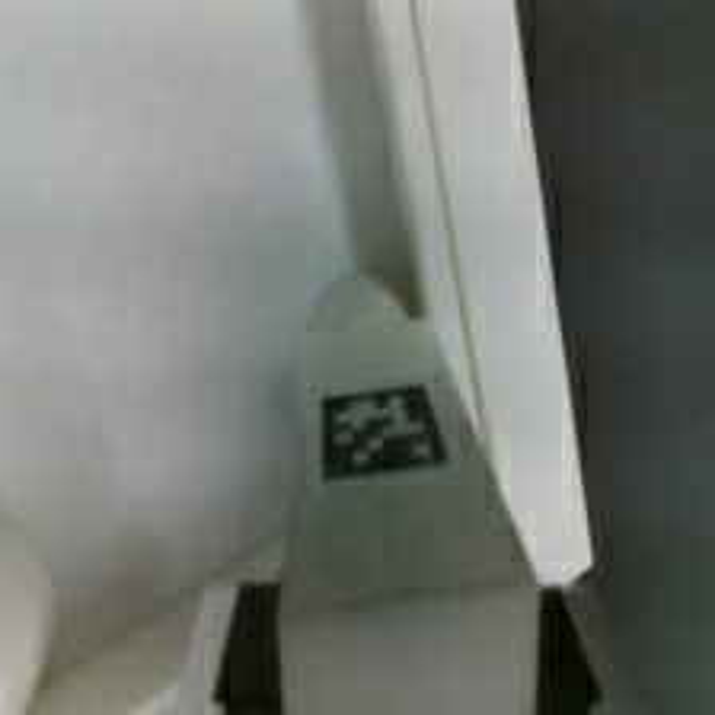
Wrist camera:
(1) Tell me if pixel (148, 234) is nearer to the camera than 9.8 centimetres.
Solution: No.
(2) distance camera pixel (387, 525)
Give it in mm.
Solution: 73 millimetres.
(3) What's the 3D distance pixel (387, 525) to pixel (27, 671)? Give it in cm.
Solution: 12.0 centimetres.
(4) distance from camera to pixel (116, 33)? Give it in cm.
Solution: 12.6 centimetres.
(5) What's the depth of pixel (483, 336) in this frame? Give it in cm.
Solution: 12.1 centimetres.
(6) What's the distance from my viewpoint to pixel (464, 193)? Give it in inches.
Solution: 4.5 inches.
